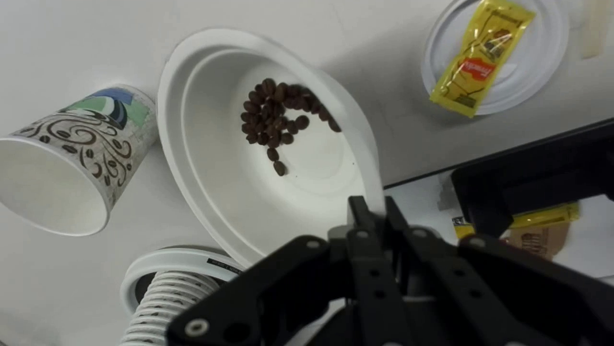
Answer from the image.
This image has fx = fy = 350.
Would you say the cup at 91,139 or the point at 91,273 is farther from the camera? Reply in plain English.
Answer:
The more distant is the point at 91,273.
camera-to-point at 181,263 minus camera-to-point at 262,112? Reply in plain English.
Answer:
19.5 cm behind.
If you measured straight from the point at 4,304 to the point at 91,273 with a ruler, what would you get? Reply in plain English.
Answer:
About 24.5 cm, straight-line.
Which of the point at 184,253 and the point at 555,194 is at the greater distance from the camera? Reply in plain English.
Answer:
The point at 184,253 is further.
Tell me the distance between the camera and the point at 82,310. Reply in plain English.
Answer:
I'd estimate 58.6 cm.
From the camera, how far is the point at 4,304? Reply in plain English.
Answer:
Looks like 60.6 cm.
